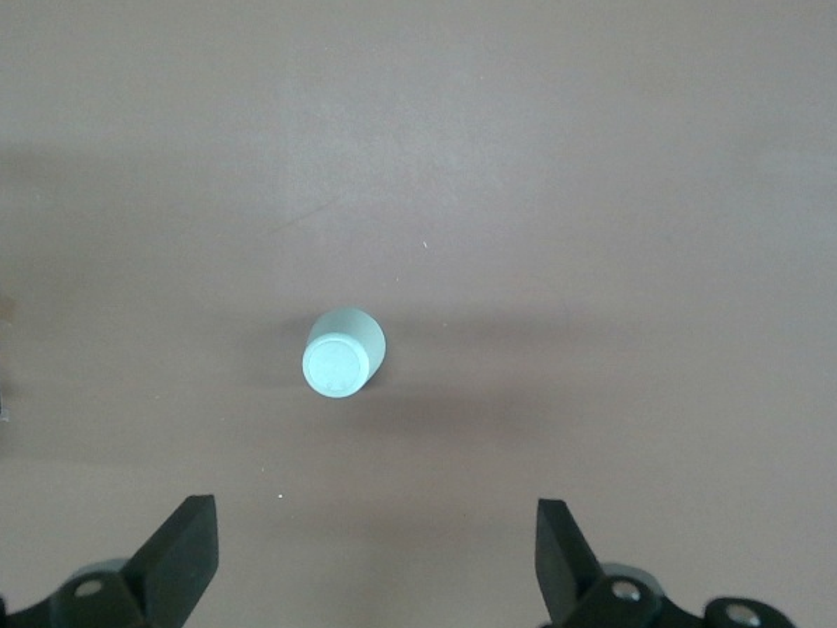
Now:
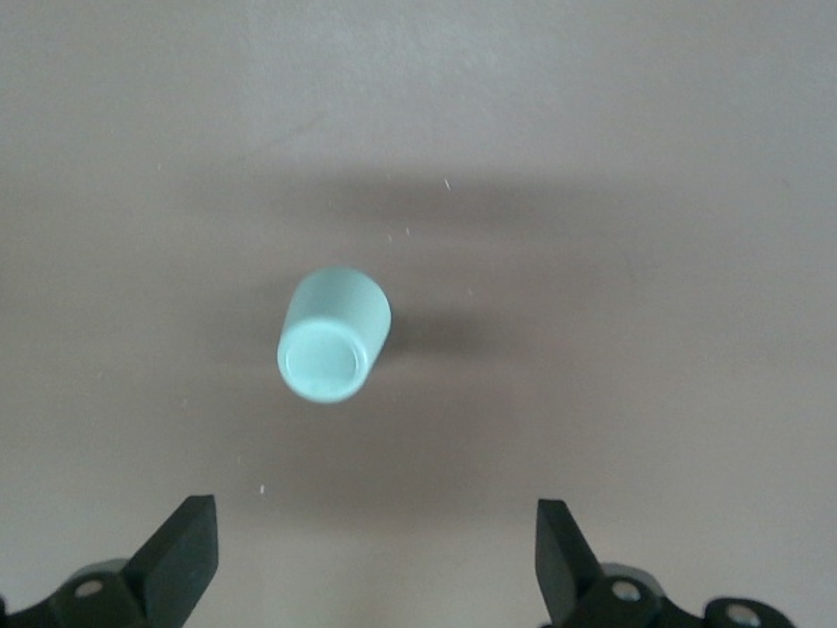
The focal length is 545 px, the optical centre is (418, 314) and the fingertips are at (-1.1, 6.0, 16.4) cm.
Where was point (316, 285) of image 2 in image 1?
[330, 318]
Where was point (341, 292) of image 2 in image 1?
[350, 319]
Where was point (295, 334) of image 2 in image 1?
[316, 345]
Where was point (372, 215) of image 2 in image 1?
[371, 268]
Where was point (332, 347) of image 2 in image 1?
[343, 354]
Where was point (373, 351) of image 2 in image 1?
[373, 364]
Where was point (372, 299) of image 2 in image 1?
[372, 327]
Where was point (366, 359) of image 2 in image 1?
[368, 367]
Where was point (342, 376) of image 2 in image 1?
[350, 377]
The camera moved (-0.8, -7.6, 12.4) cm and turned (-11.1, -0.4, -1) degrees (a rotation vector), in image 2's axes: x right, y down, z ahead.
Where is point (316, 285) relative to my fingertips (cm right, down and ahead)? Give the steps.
Same point in image 1: (330, 318)
Lens distortion: small
With the camera's turn undone = (330, 318) rotated by (11.1, 0.4, 1) degrees = (333, 210)
Disparity in y = 210 - 285 = -75 px
Pixels from centre = 210 - 314 = -104 px
Depth = (focal length · move down - pixels from centre · move ahead) / disparity = (545 · (-7.6) - (-104) · 12.4) / (-75) = (-4142 - (-1289.6)) / (-75) = -2852.4 / (-75) = 38.0 cm
Right of the camera = (x - centre x) · depth / focal length = (316 - 418) · 38.0 / 545 = -7.1 cm
Down from the camera = (y - centre y) · depth / focal length = (285 - 314) · 38.0 / 545 = -2.0 cm
From the fingertips = (right, down, depth) - fingertips = (-7.1, -2.0, 38.0) - (-1.1, 6.0, 16.4) = (-6.0, -8.0, 21.6) cm
Would the fingertips close on that exact spot? no
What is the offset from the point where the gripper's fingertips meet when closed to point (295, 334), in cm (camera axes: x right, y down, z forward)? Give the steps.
Same point in image 1: (316, 345)
Lens distortion: small
With the camera's turn undone = (316, 345) rotated by (11.1, 0.4, 1) degrees = (320, 237)
Disparity in y = 237 - 334 = -97 px
Pixels from centre = 237 - 314 = -77 px
Depth = (focal length · move down - pixels from centre · move ahead) / disparity = (545 · (-7.6) - (-77) · 12.4) / (-97) = (-4142 - (-954.8)) / (-97) = -3187.2 / (-97) = 32.9 cm
Right of the camera = (x - centre x) · depth / focal length = (295 - 418) · 32.9 / 545 = -7.4 cm
Down from the camera = (y - centre y) · depth / focal length = (334 - 314) · 32.9 / 545 = 1.2 cm
From the fingertips = (right, down, depth) - fingertips = (-7.4, 1.2, 32.9) - (-1.1, 6.0, 16.4) = (-6.3, -4.8, 16.5) cm
Would the fingertips close on that exact spot? no
